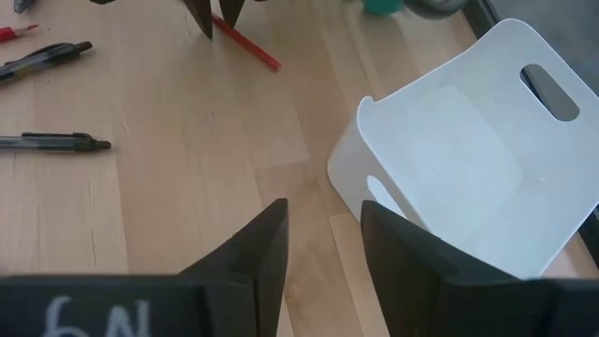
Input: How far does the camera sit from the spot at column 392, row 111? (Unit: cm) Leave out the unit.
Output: 27.2
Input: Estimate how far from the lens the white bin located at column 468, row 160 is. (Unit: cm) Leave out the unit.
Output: 28.3
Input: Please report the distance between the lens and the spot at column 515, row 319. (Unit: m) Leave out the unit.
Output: 0.044
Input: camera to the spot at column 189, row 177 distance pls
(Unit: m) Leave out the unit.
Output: 0.220
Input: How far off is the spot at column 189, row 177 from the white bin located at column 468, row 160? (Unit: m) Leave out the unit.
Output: 0.246
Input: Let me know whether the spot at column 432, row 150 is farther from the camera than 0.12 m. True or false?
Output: true
